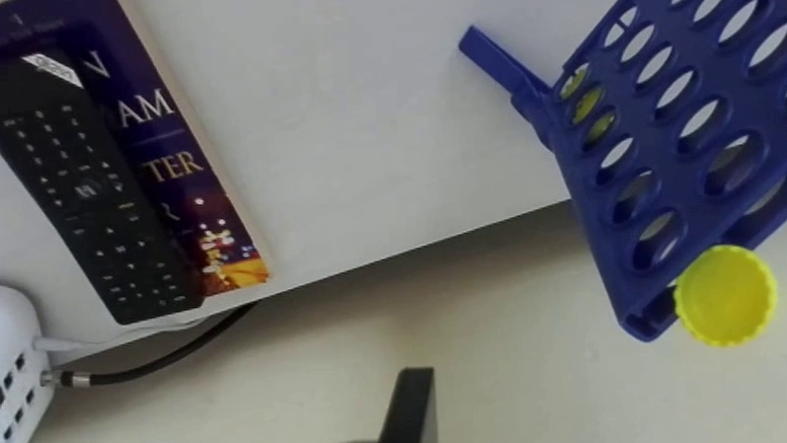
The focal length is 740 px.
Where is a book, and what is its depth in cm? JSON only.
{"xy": [149, 113], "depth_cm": 40.3}
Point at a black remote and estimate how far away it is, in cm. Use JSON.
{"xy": [85, 188], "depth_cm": 39.7}
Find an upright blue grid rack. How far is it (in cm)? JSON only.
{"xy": [617, 238], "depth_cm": 27.0}
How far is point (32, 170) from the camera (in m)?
0.388
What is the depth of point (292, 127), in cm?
44.4
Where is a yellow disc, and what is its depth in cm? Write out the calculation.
Position in the image: (726, 297)
Endpoints: (690, 334), (763, 262)
Size in the image = sqrt((763 - 690)^2 + (334 - 262)^2) = 103 px
Actual size ≈ 3.1 cm
Depth = focal length * actual size / size in the image = 740 * 3.1 / 103 = 22.3 cm
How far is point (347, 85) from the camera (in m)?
0.434
